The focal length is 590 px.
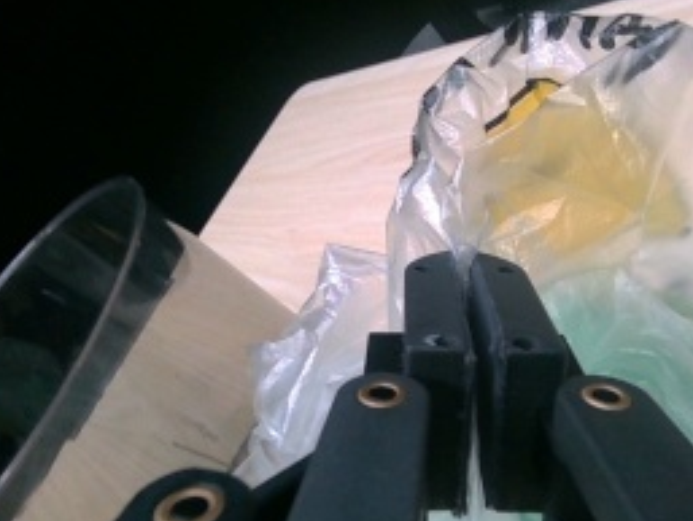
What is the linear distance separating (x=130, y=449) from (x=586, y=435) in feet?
0.487

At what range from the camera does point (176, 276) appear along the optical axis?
0.199m

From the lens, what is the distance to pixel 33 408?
0.283 m

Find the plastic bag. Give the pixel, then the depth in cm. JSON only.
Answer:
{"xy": [583, 176], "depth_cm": 11.8}

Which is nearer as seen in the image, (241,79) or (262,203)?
(262,203)

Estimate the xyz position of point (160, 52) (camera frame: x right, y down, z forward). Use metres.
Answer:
(-0.327, -0.369, 1.069)

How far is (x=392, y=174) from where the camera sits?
0.410 meters

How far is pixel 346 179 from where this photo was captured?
452 millimetres

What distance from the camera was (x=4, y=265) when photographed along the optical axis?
37.93 inches

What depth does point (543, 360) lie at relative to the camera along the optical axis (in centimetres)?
7.2

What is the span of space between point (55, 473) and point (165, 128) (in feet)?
3.296

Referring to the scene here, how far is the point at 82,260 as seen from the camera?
10.99 inches

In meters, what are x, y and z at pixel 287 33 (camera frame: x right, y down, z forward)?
(-0.119, -0.467, 1.218)

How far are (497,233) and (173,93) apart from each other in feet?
3.525

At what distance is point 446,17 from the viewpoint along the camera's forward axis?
1.439 meters

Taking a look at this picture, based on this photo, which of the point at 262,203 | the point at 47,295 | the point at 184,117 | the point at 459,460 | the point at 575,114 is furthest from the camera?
the point at 184,117

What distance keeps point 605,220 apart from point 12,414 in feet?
0.886
